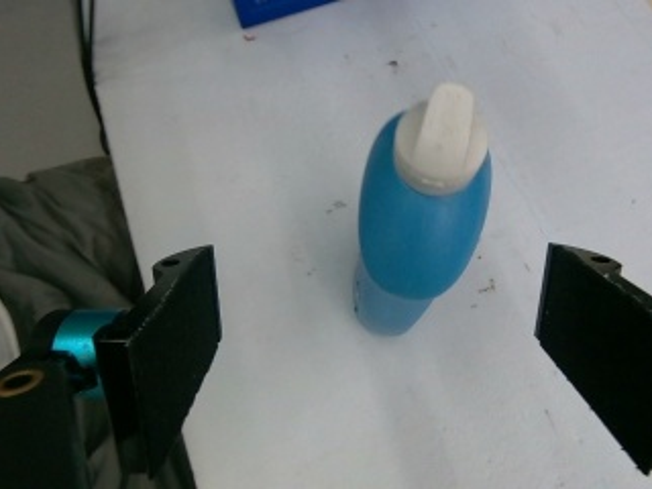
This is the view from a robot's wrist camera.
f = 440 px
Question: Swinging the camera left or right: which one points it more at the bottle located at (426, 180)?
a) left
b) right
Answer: b)

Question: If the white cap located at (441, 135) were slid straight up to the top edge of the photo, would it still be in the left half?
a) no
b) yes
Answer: a)

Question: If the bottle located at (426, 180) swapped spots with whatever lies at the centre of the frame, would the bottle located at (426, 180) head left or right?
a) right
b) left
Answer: b)

